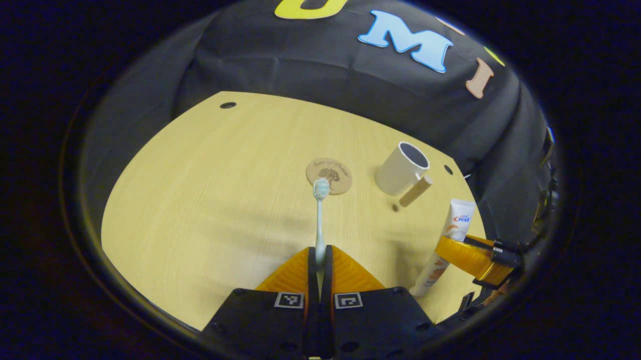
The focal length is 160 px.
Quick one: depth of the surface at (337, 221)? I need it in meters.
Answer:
Roughly 0.279 m.
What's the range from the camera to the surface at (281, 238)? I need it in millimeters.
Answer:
It's about 233 mm away.
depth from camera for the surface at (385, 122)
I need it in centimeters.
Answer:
Looks like 68.8 cm.
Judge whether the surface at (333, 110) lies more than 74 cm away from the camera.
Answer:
No.
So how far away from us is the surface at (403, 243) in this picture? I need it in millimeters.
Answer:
284 mm, roughly.
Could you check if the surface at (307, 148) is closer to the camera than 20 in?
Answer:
Yes.
